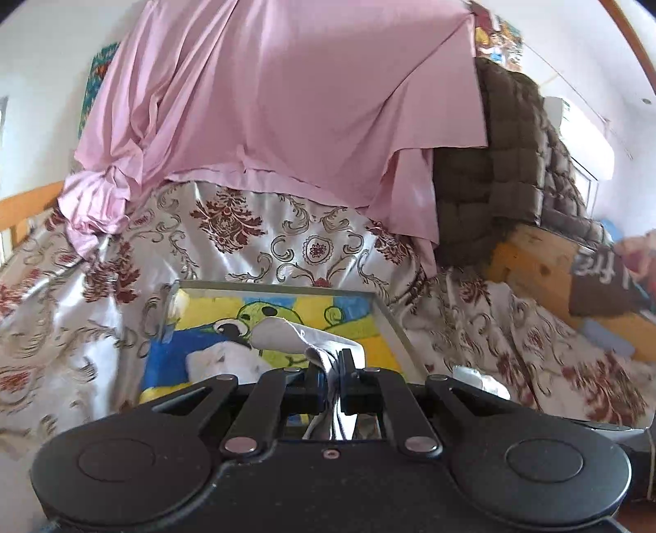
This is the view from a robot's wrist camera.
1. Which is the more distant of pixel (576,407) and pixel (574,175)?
Pixel (574,175).
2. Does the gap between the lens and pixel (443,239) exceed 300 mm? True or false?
True.
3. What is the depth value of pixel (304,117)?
854 mm.
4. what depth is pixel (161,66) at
677 mm.
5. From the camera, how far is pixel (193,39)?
667 mm.
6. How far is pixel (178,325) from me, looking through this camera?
395 mm.
